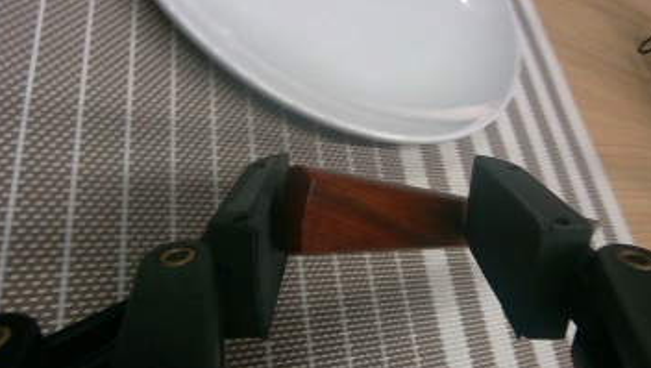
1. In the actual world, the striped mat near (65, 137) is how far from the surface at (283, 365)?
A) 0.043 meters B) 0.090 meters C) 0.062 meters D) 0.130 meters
B)
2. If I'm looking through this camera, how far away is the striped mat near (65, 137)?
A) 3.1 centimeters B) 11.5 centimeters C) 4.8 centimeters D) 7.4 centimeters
B)
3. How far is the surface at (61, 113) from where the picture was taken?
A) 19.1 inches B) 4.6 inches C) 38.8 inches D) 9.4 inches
B)
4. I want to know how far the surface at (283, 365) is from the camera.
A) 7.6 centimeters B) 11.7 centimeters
B)
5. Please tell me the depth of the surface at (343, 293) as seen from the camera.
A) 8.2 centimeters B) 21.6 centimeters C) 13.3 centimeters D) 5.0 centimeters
C)
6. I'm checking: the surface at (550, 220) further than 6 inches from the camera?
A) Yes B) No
B)
